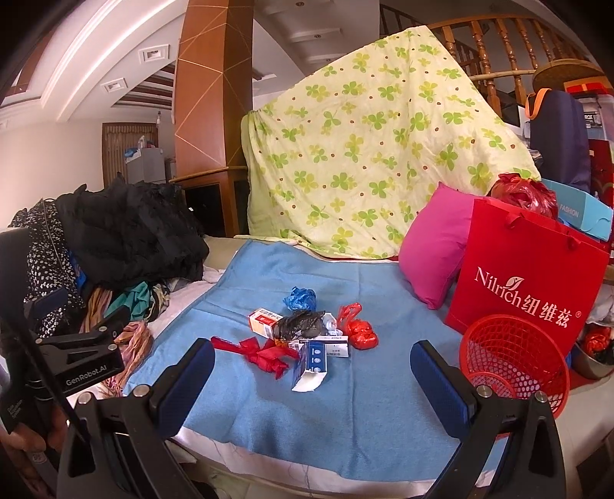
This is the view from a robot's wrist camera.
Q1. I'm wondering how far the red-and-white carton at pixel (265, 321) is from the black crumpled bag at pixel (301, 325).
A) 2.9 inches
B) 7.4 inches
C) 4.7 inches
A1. C

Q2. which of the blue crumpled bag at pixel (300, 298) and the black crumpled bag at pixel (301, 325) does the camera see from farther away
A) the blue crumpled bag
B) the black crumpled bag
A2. A

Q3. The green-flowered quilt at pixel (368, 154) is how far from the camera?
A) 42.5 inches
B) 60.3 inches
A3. A

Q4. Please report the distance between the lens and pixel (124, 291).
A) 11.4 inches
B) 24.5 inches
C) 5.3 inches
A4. B

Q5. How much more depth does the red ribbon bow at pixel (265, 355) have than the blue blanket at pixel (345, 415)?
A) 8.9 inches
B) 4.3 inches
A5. B

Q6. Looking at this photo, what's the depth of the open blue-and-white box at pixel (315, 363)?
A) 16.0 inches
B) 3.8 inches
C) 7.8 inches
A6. A

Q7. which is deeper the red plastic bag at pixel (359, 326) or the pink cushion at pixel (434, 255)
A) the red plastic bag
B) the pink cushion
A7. B

